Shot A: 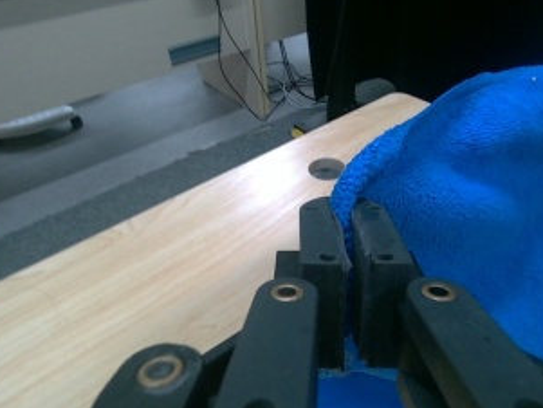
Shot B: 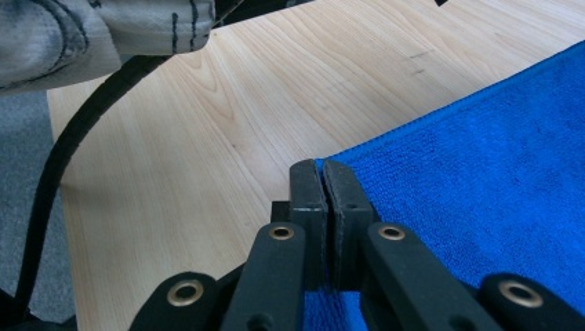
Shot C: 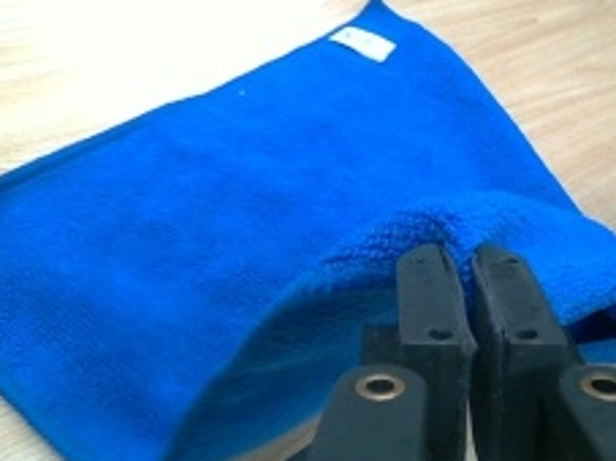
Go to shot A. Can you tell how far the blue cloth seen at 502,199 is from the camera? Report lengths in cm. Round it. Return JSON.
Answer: {"value_cm": 15}
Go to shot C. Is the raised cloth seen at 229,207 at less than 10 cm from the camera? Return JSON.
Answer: {"value": false}
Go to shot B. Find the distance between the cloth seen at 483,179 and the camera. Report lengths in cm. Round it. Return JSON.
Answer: {"value_cm": 17}
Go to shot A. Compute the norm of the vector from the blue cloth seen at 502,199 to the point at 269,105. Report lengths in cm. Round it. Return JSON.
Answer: {"value_cm": 177}
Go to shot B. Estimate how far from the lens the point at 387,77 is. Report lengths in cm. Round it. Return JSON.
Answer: {"value_cm": 27}
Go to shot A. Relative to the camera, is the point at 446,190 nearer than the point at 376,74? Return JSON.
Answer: {"value": true}
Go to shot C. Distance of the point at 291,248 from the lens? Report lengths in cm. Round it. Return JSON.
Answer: {"value_cm": 25}
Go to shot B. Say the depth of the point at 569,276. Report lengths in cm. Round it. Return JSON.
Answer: {"value_cm": 16}
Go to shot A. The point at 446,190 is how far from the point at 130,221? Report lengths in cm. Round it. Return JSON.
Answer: {"value_cm": 40}
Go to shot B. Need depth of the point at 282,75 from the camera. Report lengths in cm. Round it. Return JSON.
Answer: {"value_cm": 27}
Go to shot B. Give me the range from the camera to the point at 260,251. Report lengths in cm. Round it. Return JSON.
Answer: {"value_cm": 6}
